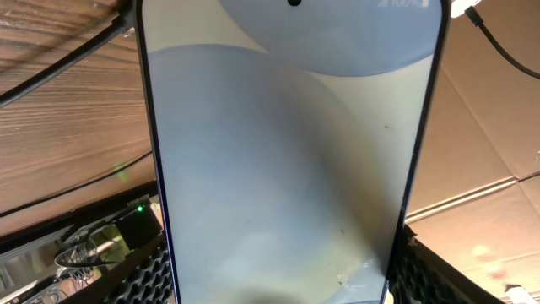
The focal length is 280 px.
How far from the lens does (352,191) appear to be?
81 millimetres

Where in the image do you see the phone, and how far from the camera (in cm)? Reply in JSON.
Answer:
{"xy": [287, 169], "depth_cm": 7.9}

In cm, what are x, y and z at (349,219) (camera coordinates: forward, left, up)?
(8.4, -2.4, -2.1)

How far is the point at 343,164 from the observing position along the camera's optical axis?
78 millimetres

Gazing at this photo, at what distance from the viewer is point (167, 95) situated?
2.82 inches

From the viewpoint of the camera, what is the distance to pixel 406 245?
85 millimetres

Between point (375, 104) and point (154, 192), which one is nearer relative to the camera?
point (375, 104)

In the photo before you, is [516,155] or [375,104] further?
[516,155]

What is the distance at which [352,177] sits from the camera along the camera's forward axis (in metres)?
0.080

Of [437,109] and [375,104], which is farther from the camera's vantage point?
[437,109]

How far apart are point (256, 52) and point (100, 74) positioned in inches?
5.21

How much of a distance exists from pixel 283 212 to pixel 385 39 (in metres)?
0.055

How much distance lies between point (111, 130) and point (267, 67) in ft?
0.689

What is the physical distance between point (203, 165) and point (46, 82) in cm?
10.6

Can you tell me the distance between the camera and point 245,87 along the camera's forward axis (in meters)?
0.071

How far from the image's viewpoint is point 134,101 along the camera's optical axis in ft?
0.682

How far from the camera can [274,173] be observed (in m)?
0.080

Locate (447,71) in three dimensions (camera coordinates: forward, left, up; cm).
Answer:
(70.5, -45.9, 21.1)
